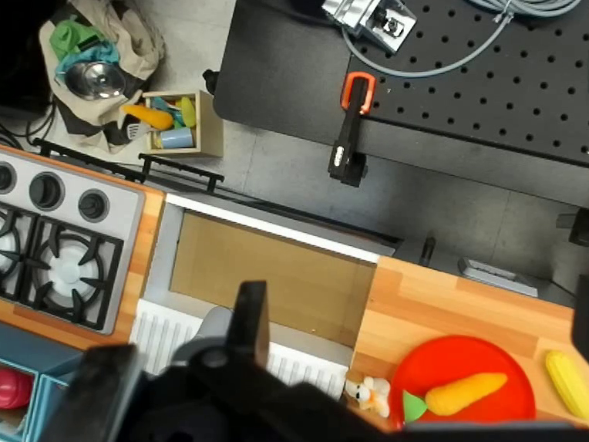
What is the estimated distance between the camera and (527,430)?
0.092 metres

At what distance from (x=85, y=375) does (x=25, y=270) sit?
2.943 feet

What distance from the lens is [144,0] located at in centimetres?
174.0

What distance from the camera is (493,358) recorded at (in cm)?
71.6

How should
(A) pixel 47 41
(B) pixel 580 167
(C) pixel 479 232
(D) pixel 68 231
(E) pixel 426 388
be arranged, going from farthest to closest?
(A) pixel 47 41 > (C) pixel 479 232 > (D) pixel 68 231 > (E) pixel 426 388 > (B) pixel 580 167

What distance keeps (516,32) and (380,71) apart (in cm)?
14.1

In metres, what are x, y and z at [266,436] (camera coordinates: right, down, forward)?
(-0.004, 0.035, 0.090)

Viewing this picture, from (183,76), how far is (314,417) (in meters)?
1.725

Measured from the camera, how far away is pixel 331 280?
92.3 centimetres

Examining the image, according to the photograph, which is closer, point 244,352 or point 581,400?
point 244,352

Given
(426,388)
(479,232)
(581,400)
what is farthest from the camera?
(479,232)

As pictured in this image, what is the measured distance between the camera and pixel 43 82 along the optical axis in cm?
184.8

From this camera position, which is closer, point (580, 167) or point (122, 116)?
point (580, 167)

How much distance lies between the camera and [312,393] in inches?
3.67

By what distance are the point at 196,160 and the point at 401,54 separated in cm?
114.4

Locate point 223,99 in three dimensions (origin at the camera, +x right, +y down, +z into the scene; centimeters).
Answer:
(-8.3, -14.4, 67.9)

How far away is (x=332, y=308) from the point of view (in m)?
0.909

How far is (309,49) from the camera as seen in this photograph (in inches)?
25.29

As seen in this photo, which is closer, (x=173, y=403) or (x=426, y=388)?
(x=173, y=403)

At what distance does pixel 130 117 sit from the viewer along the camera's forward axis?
5.702 ft

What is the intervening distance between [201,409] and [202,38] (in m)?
1.704

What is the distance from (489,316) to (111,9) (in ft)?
4.439

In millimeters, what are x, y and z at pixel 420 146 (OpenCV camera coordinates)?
(136, -79, 603)
